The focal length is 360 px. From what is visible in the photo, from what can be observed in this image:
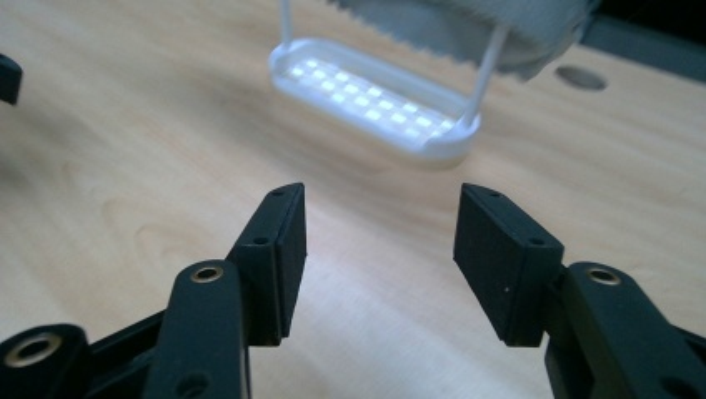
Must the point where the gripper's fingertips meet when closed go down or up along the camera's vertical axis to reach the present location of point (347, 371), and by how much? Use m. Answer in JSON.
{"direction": "down", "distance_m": 0.065}

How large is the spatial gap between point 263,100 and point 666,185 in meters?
0.300

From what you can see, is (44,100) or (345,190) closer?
(345,190)

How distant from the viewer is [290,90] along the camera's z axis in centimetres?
26.7

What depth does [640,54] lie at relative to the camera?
1.283m

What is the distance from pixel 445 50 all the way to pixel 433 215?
0.333 ft

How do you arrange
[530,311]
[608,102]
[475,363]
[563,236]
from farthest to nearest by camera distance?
[608,102]
[563,236]
[475,363]
[530,311]

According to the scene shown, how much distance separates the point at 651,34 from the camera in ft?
4.098

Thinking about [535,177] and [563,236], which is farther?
[535,177]

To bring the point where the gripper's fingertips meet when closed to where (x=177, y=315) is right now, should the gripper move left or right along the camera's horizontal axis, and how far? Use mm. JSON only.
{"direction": "left", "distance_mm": 38}

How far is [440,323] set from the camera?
0.167 m

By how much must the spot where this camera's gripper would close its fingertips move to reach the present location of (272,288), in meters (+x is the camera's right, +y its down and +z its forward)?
(-0.026, 0.012, -0.037)

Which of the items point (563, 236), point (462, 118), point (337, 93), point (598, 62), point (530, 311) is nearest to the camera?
point (530, 311)

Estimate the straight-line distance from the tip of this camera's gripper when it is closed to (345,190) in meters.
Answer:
0.110

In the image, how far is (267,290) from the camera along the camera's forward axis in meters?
0.075

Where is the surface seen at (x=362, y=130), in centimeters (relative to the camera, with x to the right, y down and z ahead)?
(0.7, -5.0, 26.3)

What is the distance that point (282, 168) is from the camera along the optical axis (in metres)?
0.230

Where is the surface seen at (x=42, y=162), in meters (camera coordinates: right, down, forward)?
(-0.185, -0.022, 0.215)

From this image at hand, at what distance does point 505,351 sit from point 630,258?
10.5 centimetres

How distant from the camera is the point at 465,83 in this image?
0.330 metres

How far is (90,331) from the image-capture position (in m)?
0.149

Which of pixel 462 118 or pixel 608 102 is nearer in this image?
pixel 462 118

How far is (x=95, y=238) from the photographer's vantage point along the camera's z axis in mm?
181

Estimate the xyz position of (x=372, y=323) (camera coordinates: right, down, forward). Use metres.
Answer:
(0.009, 0.057, 0.164)

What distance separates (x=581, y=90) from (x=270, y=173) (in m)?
0.306

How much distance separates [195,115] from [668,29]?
1.921m

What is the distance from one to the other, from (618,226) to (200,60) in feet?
1.118
